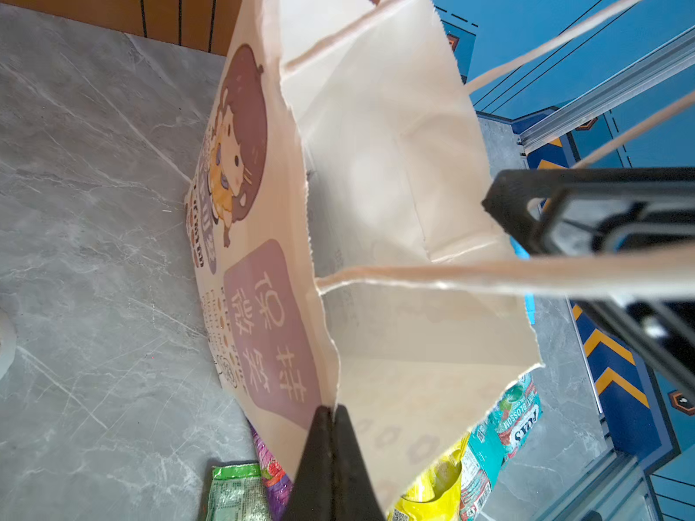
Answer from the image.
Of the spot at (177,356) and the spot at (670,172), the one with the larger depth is the spot at (177,356).
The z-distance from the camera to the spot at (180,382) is 0.29 m.
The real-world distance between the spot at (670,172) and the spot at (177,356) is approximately 0.36 m.
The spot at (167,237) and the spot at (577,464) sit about 0.79 m from each other.
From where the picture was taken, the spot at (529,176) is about 0.12 m away.
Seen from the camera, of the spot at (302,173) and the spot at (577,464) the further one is the spot at (577,464).
